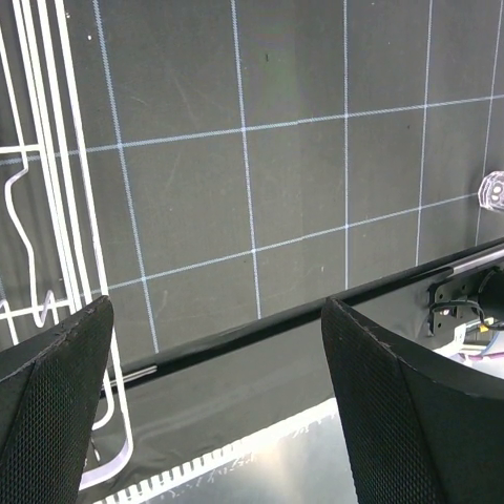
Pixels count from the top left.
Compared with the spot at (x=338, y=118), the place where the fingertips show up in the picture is lower.
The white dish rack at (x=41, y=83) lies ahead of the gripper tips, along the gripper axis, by 18.4 cm.
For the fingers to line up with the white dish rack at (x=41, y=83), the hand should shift 11.9 cm left.
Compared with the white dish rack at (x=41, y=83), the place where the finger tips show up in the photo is lower.
